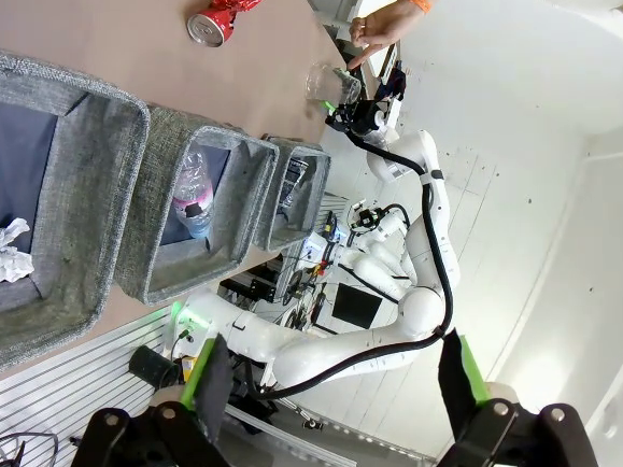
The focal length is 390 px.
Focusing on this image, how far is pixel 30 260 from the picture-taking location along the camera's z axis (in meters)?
0.278

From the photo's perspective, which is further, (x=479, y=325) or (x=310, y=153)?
(x=479, y=325)

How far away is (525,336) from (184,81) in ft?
12.397

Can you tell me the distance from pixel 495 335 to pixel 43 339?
13.200ft

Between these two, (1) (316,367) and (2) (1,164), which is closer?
(2) (1,164)

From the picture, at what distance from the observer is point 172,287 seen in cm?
49.5

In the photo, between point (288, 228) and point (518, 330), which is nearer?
point (288, 228)

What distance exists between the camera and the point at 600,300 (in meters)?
2.351

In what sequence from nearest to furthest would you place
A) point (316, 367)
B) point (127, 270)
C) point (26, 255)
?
point (26, 255), point (127, 270), point (316, 367)

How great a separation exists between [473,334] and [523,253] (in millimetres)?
949

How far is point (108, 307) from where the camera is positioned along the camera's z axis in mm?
468

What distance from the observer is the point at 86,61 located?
29.7 centimetres

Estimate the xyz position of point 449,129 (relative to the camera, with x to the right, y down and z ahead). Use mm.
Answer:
(1311, -995, 3489)

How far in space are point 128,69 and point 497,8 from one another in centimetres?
240.7

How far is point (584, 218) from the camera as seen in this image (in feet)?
9.788

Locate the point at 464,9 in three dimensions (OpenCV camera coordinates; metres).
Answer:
(1.000, -1.482, 2.142)

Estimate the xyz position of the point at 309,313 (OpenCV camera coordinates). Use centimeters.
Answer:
(-1.5, 54.5, 262.2)

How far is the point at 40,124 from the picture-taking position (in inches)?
10.74

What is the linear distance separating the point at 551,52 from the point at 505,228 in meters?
1.826

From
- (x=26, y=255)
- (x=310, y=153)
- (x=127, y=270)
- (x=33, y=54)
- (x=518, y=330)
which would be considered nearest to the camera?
(x=33, y=54)

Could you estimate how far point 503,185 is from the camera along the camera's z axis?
344.9cm

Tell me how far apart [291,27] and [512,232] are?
11.421 feet

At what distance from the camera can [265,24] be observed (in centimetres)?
56.2
